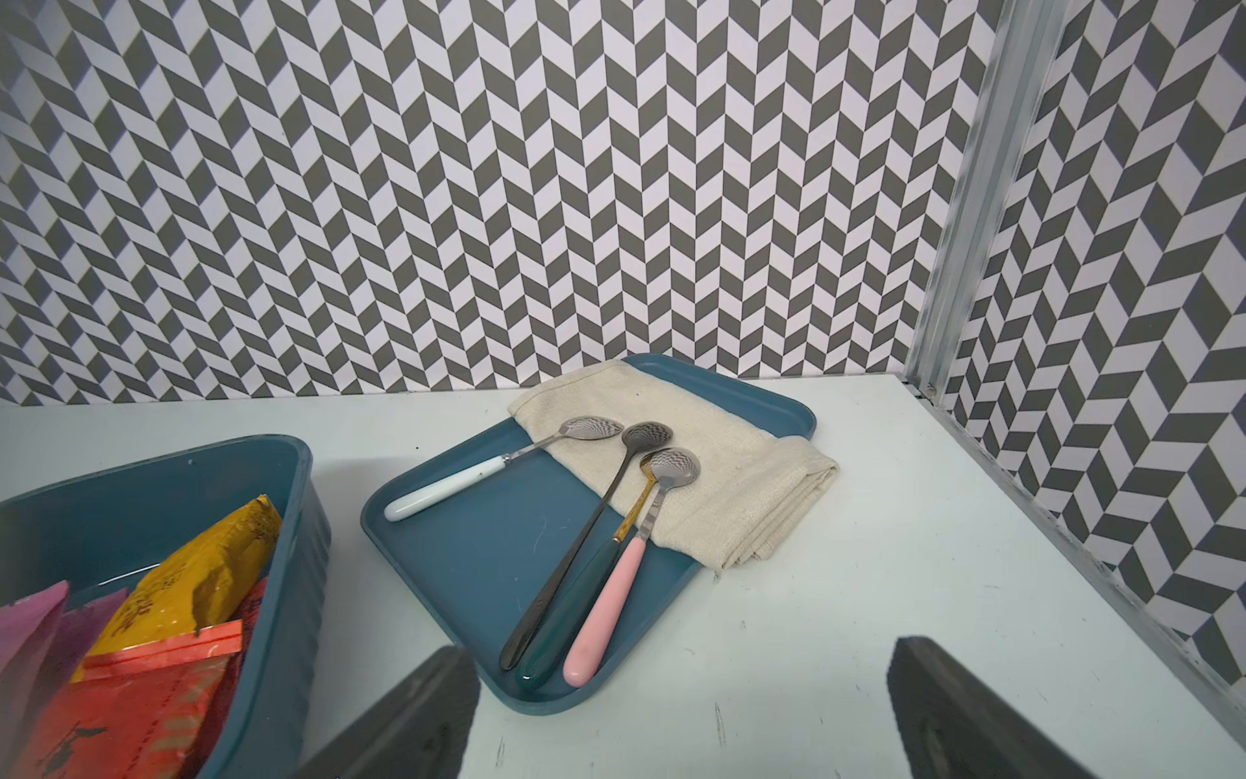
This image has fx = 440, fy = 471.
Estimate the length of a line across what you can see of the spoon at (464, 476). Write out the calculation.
Actual span ≈ 18.6 cm
Edges: (384, 508), (610, 420)
Span in pixels = √((610 - 384)² + (508 - 420)²) = 243 px
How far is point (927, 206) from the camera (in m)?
0.43
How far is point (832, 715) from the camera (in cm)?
21.0
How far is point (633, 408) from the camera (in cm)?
41.9
